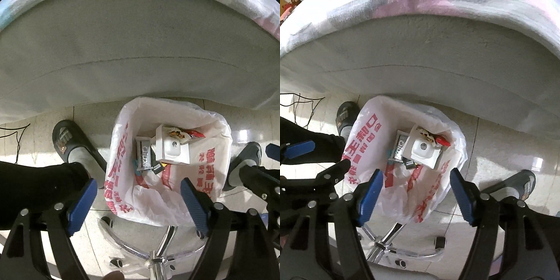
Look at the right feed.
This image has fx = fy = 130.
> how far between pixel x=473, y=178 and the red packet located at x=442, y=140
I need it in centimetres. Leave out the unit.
22.8
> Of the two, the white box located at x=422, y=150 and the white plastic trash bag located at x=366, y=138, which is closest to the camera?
white plastic trash bag
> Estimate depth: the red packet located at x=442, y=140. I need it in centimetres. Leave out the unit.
30.5
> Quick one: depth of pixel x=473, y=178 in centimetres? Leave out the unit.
42.9
